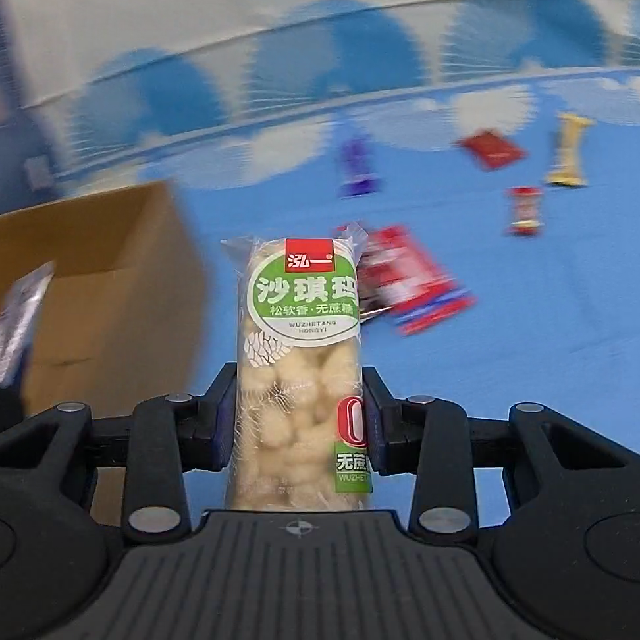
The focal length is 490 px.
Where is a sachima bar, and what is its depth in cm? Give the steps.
Position in the image: (299, 361)
Edges: (238, 376), (360, 373)
Span in the image = √((360 - 238)² + (376 - 373)²) = 122 px
True span ≈ 3.2 cm
Distance from the camera = focal length · true span / span in the image = 490 · 3.2 / 122 = 12.9 cm
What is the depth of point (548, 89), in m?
0.617
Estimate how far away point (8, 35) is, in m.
0.648
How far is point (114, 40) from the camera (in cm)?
64.8
